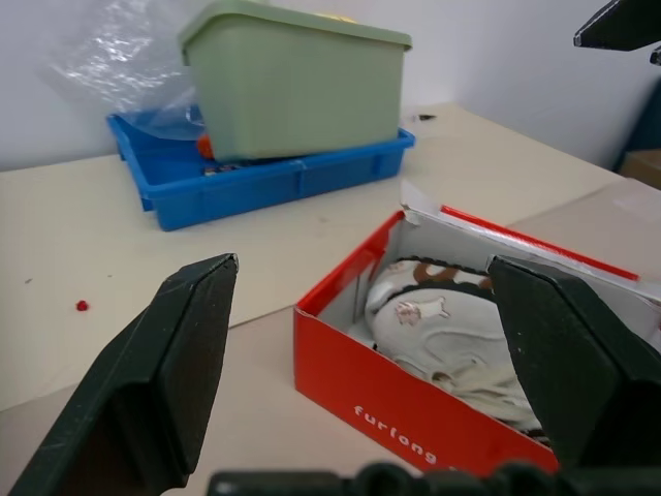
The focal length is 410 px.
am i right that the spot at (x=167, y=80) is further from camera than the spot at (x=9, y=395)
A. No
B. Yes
B.
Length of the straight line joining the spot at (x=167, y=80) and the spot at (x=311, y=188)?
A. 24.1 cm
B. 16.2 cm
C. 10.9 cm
A.
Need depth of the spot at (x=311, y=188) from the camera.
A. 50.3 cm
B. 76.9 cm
A.
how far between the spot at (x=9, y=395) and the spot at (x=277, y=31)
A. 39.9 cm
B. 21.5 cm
A.
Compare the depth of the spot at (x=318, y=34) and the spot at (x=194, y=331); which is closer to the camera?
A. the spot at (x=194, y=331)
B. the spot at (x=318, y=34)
A.
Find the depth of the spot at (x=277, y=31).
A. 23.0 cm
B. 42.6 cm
B.
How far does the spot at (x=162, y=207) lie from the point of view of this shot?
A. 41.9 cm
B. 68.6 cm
A.
